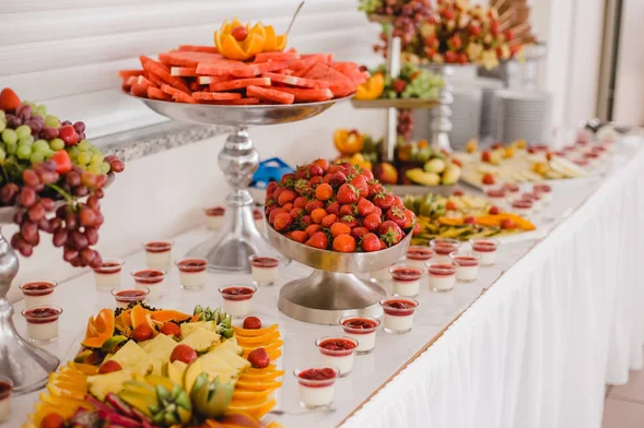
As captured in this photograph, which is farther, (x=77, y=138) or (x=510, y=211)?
(x=510, y=211)

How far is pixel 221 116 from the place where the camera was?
66.7 inches

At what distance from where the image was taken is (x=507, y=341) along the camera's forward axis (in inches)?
72.3

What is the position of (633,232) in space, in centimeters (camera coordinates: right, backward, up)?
(112, -296, -6)

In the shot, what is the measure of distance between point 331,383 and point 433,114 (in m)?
2.08

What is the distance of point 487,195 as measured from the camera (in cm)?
258

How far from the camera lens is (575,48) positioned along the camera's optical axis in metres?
5.86

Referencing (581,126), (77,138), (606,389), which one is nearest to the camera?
(77,138)

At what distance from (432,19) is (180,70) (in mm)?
1260

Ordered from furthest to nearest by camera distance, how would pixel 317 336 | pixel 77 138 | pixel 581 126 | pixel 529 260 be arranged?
pixel 581 126
pixel 529 260
pixel 317 336
pixel 77 138

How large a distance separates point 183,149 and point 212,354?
3.76 ft

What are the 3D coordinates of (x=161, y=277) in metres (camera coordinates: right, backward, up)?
(-0.33, -1.71, -0.13)

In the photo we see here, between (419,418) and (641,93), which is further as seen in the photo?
(641,93)

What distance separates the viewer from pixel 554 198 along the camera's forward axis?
260 centimetres

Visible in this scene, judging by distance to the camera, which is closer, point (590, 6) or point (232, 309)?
point (232, 309)

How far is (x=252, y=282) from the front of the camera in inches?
72.9

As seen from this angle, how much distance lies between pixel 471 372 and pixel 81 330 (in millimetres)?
757

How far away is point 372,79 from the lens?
252 cm

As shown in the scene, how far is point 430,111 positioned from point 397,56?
0.88 metres

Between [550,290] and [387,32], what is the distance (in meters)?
1.06

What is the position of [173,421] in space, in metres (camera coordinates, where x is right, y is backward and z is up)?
(-0.19, -1.07, -0.27)

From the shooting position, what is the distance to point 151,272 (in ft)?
5.69

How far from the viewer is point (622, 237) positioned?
2783 millimetres
